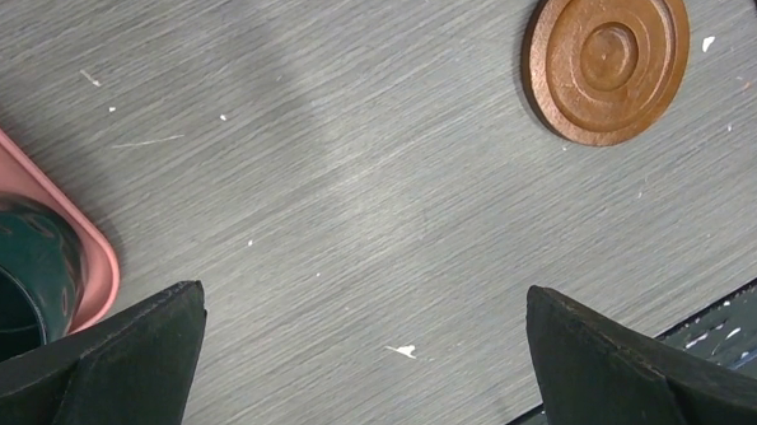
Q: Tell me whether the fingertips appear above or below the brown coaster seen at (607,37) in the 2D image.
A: below
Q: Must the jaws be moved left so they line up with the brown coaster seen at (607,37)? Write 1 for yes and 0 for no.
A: 0
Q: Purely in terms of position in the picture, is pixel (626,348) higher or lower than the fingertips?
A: lower
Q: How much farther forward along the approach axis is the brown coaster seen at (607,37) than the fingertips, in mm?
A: 216 millimeters
